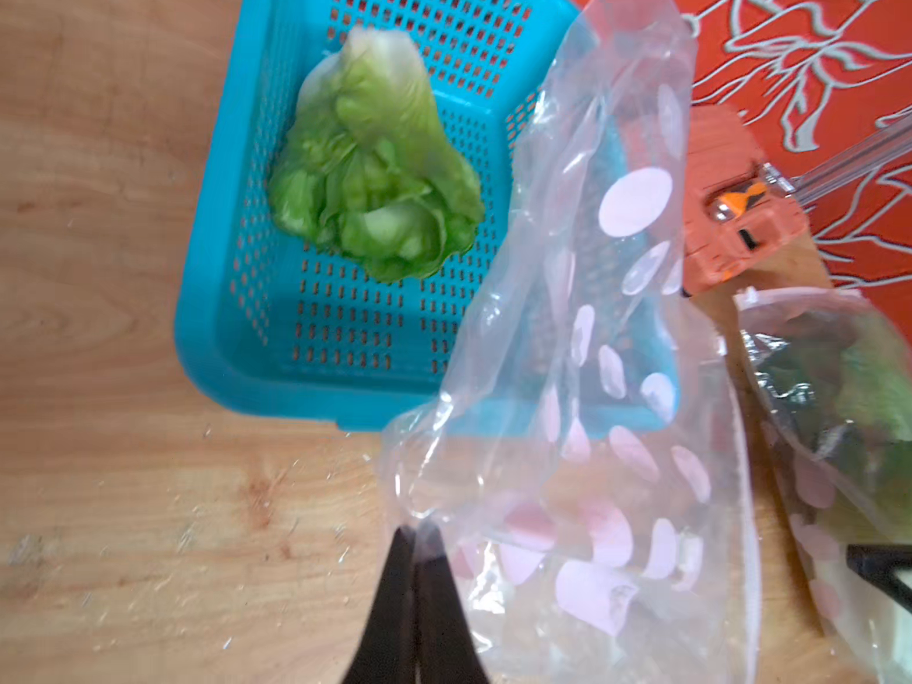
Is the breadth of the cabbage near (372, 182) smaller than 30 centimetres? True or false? true
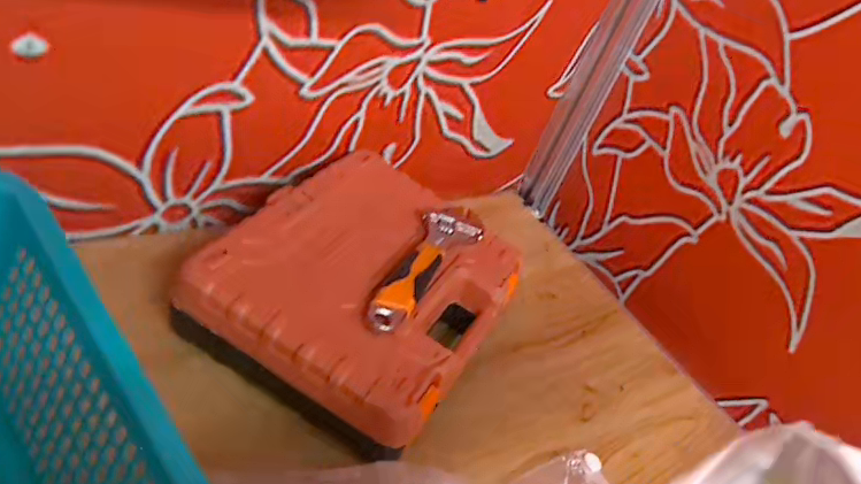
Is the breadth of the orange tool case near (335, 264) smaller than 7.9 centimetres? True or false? false
